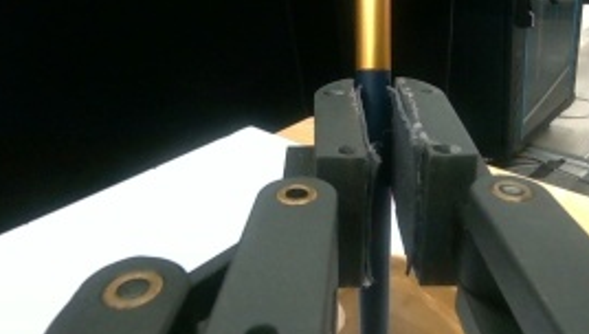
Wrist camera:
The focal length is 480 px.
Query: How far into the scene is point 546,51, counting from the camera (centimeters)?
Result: 167.4
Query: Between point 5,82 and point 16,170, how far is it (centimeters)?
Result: 13.2
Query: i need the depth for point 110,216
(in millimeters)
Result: 448
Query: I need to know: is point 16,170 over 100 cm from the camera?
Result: nope
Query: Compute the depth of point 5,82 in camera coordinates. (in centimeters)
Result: 72.2
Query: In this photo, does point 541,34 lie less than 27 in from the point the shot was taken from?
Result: nope
